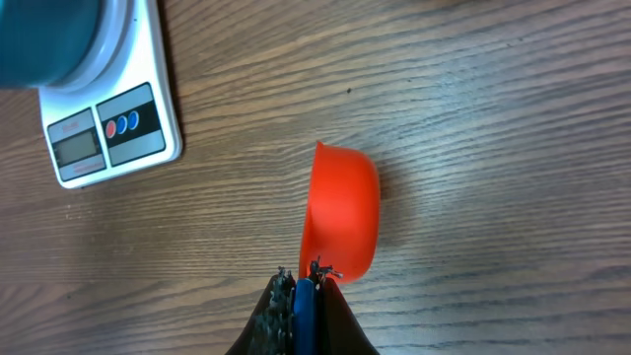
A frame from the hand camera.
deeper object, the scale at x=108, y=113 vs the orange scoop at x=340, y=233: scale
length of the orange scoop at x=340, y=233 (millimeters): 50
